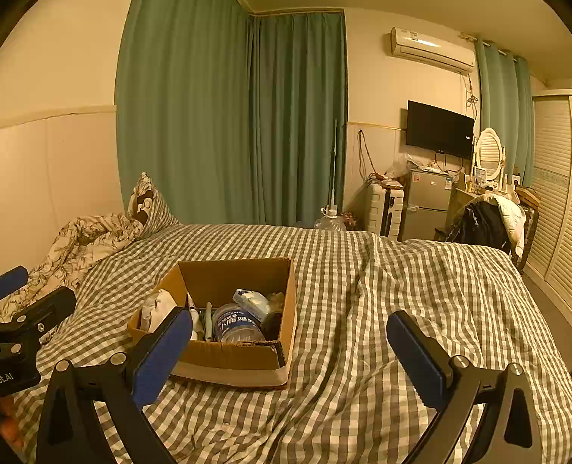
Locate a checked bedspread and estimate the distance from the camera (metres). (366, 367), 0.271 m
